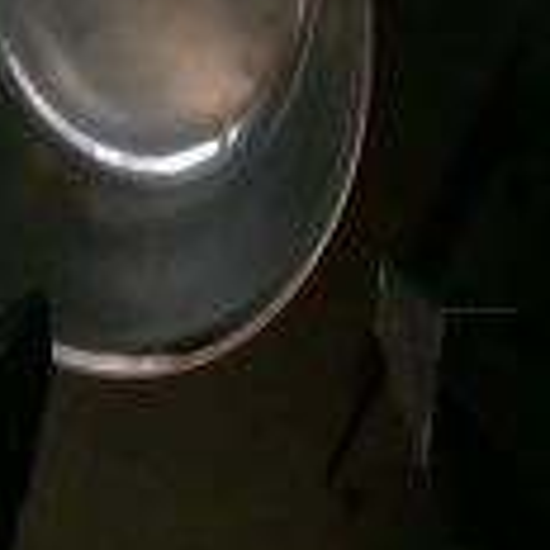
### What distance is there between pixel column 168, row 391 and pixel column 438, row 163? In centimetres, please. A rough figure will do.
9 centimetres.

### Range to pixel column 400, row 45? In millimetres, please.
172 millimetres.

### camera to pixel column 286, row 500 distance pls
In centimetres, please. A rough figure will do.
23 centimetres.

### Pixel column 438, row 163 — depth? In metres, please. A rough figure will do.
0.18 metres.

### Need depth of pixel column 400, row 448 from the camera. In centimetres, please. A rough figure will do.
22 centimetres.

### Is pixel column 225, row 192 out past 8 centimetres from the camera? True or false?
True.

